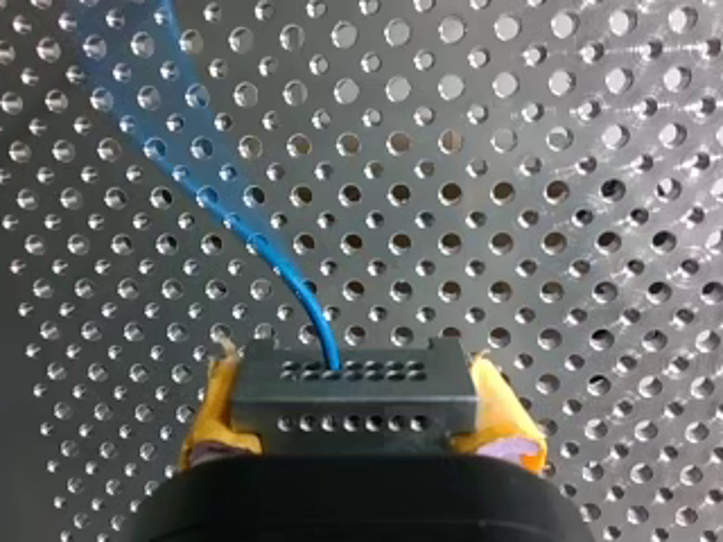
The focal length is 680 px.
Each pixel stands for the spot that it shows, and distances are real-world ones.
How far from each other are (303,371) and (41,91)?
0.22m

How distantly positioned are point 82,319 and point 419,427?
235mm

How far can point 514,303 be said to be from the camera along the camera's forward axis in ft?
0.92

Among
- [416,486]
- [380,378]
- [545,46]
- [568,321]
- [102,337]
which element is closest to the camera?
[416,486]

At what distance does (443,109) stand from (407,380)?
6.67 inches

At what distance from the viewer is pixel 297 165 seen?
0.28 metres

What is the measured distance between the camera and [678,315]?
0.28 meters

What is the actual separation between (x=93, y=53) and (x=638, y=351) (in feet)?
0.82

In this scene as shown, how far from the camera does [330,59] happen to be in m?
0.26

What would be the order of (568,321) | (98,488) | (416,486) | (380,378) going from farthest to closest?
(98,488) > (568,321) > (380,378) > (416,486)

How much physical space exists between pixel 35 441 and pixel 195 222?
141mm

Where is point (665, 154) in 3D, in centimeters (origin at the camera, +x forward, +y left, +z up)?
(25.9, -11.3, 4.3)

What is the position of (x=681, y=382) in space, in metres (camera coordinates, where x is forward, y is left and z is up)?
(0.281, -0.130, -0.046)

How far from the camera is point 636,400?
0.936 ft

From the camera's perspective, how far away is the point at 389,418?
11.2 centimetres

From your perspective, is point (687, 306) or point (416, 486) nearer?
point (416, 486)

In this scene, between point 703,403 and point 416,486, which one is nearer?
point 416,486

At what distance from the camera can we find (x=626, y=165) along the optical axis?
262 mm

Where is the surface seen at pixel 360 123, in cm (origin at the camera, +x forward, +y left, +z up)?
(26.8, 0.1, 5.8)

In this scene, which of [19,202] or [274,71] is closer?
[274,71]

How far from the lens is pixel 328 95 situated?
0.27 metres

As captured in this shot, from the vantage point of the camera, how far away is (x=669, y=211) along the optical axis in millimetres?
264
